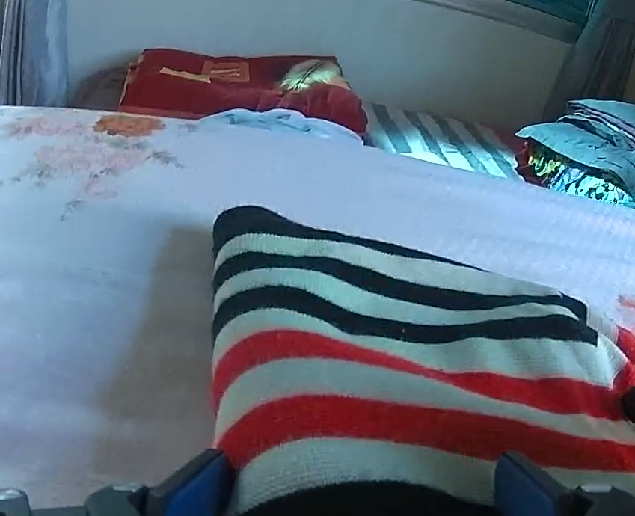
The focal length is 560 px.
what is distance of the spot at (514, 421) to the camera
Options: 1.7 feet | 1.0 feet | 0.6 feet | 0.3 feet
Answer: 0.6 feet
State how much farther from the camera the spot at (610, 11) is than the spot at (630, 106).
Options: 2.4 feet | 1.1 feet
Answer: 1.1 feet
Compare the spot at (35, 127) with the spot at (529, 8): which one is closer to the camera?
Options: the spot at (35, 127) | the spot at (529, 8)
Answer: the spot at (35, 127)
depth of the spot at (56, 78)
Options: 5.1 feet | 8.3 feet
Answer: 5.1 feet
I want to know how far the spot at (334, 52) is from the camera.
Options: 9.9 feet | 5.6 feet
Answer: 5.6 feet
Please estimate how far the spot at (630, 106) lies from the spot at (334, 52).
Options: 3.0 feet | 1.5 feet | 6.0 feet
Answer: 3.0 feet
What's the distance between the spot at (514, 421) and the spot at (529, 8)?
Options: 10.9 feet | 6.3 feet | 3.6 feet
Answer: 6.3 feet
